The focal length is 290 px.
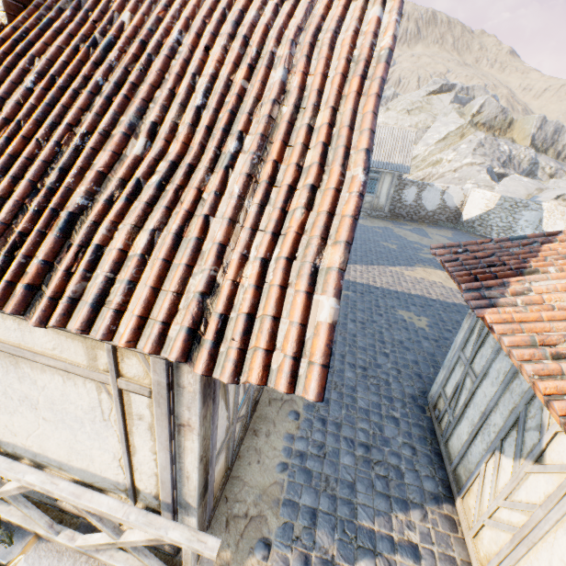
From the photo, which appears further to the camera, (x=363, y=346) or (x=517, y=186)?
(x=517, y=186)

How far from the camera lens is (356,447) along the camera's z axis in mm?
4894

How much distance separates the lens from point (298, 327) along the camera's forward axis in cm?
193

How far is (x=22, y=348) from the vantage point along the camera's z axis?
8.14ft

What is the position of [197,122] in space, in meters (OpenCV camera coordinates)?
(-0.80, -1.48, 2.70)

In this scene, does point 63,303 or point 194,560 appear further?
point 194,560

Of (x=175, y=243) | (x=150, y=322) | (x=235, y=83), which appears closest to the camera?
(x=150, y=322)

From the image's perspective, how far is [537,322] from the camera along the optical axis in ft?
8.63

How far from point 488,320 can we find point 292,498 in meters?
3.40

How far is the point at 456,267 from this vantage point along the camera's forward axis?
13.2 ft

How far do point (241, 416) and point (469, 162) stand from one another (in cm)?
3457

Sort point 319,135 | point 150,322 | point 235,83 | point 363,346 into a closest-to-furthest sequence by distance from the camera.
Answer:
point 150,322 → point 319,135 → point 235,83 → point 363,346

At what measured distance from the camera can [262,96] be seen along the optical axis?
9.16ft

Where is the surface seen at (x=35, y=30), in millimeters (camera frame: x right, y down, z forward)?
(-2859, -2910, 3342)

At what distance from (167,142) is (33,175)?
1204 millimetres

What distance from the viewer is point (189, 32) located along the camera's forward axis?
323 cm

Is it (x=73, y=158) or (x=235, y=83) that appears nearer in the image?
(x=73, y=158)

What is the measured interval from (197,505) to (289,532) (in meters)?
1.50

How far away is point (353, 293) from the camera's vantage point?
10121 millimetres

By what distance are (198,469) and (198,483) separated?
0.73ft

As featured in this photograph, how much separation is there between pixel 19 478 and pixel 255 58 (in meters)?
4.70

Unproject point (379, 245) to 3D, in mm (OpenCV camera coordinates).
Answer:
(5194, -2006, 15878)

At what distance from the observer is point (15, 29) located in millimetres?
3423
